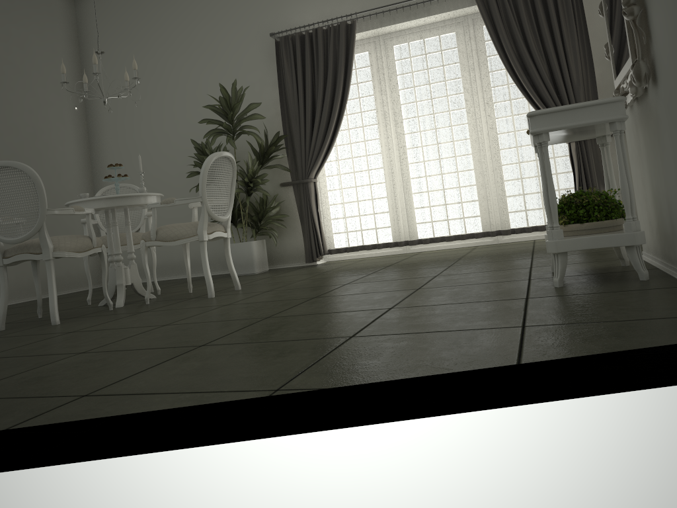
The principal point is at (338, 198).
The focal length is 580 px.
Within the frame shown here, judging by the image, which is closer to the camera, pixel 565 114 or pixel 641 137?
pixel 565 114

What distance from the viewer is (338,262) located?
21.4ft

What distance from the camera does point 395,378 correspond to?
1460mm

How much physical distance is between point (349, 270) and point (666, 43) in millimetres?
3334

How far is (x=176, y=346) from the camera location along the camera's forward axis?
91.7 inches

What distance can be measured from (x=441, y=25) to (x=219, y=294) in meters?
3.67

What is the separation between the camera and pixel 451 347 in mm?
1713

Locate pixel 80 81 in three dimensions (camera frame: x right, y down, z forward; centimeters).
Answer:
(-340, -155, 771)

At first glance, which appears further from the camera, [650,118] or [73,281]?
[73,281]

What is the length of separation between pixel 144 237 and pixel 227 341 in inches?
89.2

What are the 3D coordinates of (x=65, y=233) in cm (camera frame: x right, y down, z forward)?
(-333, 42, 711)

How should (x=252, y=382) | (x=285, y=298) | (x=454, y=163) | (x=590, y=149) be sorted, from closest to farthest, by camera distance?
(x=252, y=382)
(x=285, y=298)
(x=590, y=149)
(x=454, y=163)

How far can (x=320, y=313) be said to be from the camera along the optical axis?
9.00 ft

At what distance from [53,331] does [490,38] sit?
481 centimetres

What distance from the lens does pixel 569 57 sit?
5550mm

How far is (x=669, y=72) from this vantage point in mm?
2225

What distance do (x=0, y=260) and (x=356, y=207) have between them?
3.60 metres

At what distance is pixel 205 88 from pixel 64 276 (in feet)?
9.27

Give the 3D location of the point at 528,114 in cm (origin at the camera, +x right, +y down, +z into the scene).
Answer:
(86, -38, 265)

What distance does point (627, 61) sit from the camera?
2.66 meters

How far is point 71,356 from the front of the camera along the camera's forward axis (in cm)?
239

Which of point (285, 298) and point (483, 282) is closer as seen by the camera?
point (483, 282)

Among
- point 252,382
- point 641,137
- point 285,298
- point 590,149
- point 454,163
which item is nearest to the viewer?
point 252,382
